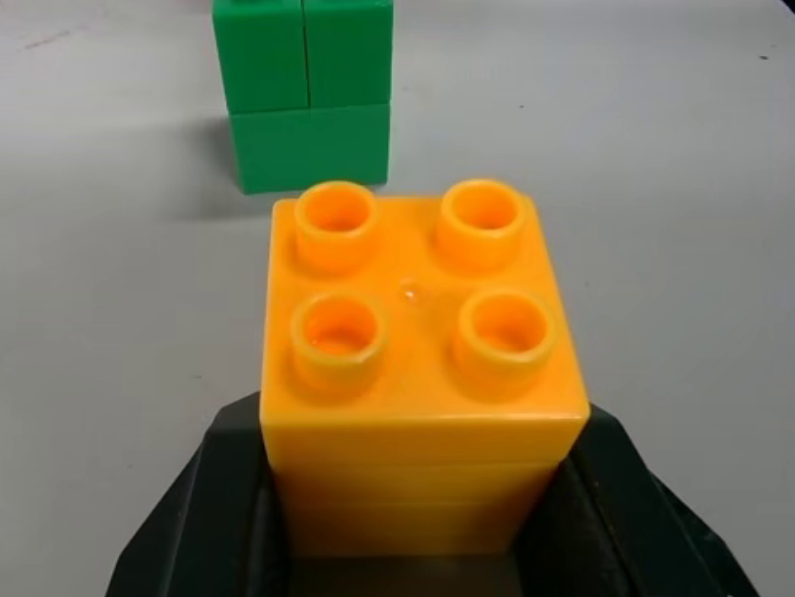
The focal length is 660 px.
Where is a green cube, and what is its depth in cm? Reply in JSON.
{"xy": [258, 15], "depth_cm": 11.2}
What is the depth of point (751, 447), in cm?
9.7
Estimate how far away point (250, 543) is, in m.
0.064
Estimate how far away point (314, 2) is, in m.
0.113
